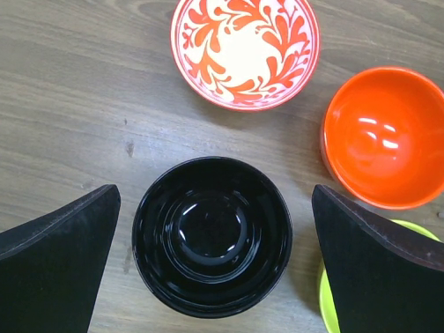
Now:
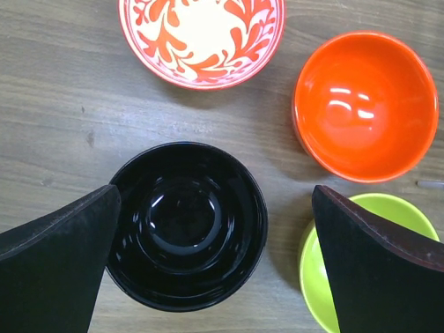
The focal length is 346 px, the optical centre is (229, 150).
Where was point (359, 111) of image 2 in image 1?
[384, 141]
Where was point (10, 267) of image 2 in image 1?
on the gripper
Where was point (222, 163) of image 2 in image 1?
[253, 179]
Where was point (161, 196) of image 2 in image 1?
[191, 207]
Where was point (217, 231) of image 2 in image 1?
[241, 245]
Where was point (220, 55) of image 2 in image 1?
[256, 80]
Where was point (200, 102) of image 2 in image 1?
[233, 123]
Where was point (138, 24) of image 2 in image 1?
[185, 48]
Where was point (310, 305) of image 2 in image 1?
[329, 328]
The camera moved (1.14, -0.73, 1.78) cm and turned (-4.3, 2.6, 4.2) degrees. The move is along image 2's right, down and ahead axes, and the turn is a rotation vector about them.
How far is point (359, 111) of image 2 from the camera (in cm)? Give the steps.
Same point in image 1: (384, 141)
Lens distortion: small
With the camera's turn undone = (384, 141) rotated by (4.3, -2.6, -4.2) degrees = (364, 105)
Parallax in y = 105 - 111 = -6 px, too small to triangulate
Estimated depth ≈ 28.0 cm
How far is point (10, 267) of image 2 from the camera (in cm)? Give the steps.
Same point in image 1: it moves with the camera, so can't triangulate
Estimated depth ≈ 7.7 cm
